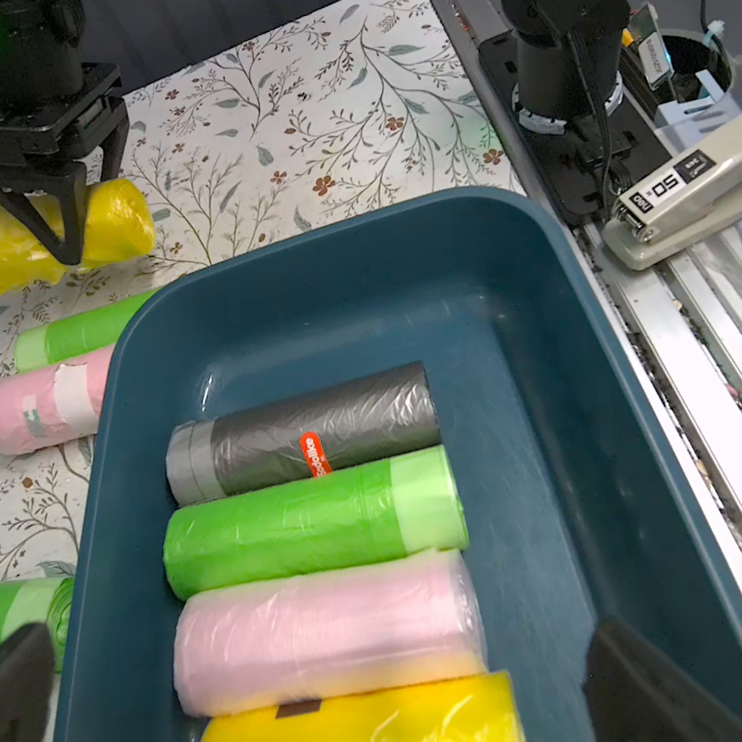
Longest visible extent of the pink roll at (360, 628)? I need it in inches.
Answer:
5.1
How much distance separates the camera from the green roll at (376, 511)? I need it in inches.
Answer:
9.5
